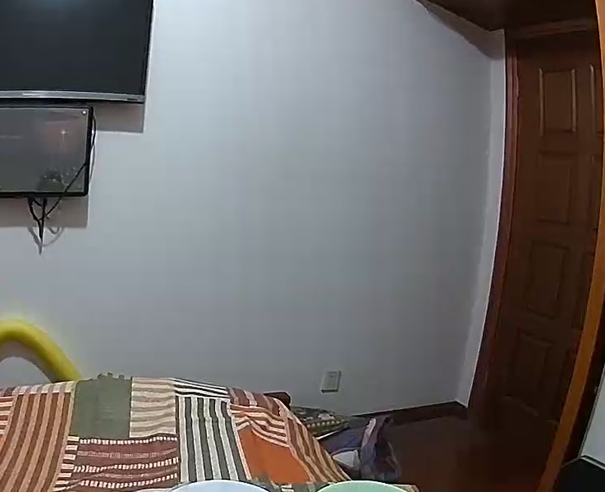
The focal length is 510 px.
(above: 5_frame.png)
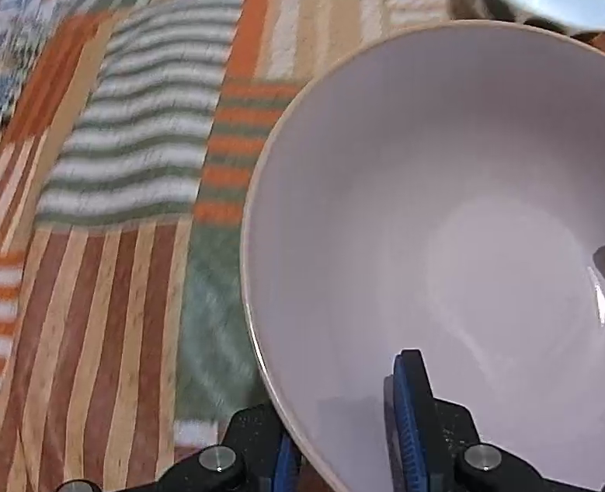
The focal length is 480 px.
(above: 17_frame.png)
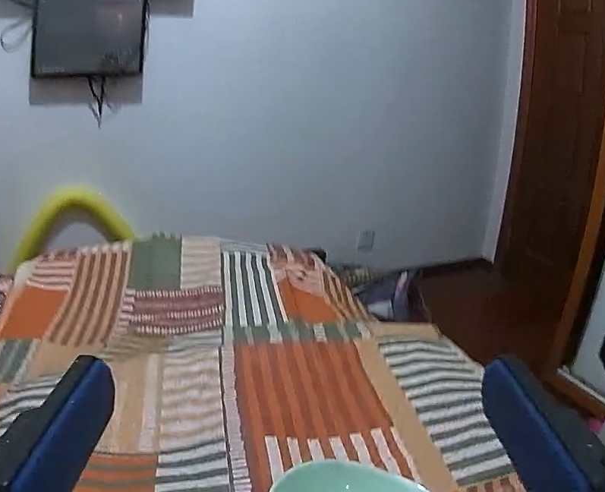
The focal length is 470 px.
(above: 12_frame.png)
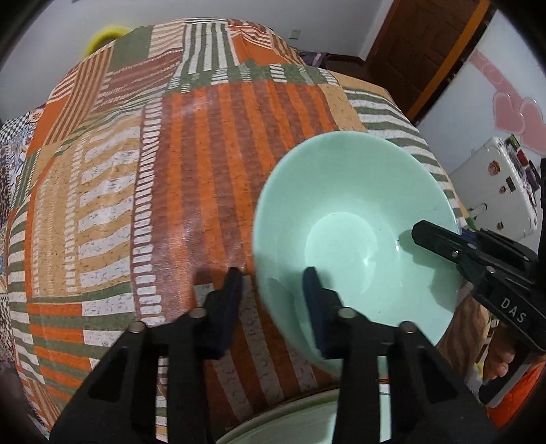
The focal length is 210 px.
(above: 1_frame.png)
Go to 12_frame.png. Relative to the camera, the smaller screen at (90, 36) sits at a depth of 1.4 m.
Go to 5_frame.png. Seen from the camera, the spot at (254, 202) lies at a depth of 1.8 m.
